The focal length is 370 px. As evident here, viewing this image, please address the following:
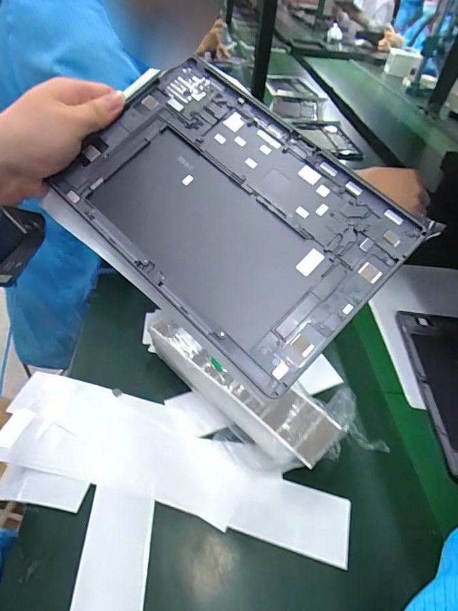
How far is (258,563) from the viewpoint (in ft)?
1.068

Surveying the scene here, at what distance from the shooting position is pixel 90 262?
2.044 ft

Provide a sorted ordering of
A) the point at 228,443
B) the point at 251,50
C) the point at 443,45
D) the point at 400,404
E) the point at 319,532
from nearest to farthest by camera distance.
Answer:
the point at 319,532 → the point at 228,443 → the point at 400,404 → the point at 443,45 → the point at 251,50

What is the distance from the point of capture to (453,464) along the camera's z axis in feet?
1.310

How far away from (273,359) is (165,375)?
0.245 meters

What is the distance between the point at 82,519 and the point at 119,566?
2.11 inches

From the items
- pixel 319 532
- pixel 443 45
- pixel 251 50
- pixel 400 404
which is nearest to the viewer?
pixel 319 532

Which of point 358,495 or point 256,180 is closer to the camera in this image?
point 256,180

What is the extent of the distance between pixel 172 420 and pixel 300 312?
233mm

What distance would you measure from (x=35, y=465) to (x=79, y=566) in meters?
0.107

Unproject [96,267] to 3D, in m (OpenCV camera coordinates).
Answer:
(-0.226, -0.064, 0.624)

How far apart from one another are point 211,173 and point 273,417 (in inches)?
9.66

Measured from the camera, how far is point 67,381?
0.450 m

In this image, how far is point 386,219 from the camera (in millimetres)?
273

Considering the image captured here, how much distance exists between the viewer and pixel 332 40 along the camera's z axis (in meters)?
2.233

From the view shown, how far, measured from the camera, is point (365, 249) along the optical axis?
267 millimetres

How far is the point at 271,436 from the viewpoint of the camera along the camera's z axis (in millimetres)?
368

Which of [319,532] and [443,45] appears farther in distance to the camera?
[443,45]

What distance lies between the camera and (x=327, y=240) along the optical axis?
10.62 inches

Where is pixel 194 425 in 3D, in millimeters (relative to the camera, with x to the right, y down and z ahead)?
(-39, 136, 414)

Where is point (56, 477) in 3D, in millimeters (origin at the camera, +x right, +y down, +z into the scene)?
(-170, 169, 361)

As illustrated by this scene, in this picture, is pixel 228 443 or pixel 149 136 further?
pixel 228 443

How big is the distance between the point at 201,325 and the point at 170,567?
22.9 cm
